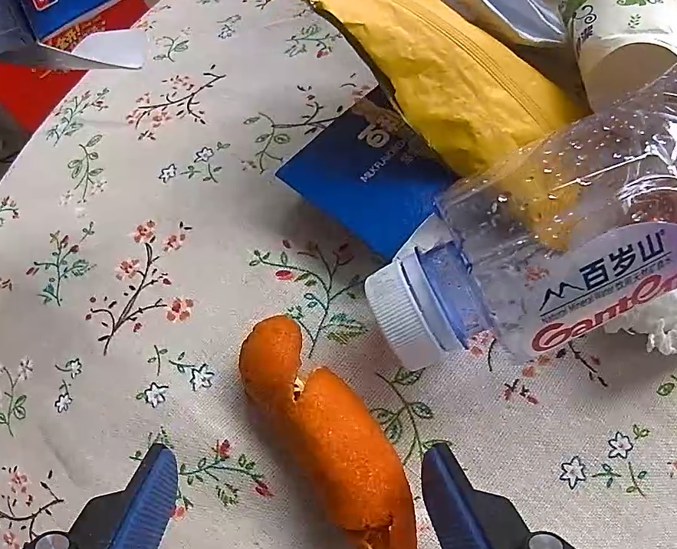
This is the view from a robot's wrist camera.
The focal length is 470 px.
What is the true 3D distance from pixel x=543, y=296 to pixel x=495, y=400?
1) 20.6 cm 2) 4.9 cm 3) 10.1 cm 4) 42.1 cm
2) 4.9 cm
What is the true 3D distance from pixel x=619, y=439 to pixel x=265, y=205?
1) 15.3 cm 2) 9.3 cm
1) 15.3 cm
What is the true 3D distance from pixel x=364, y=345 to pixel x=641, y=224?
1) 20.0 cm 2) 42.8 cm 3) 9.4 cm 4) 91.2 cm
3) 9.4 cm
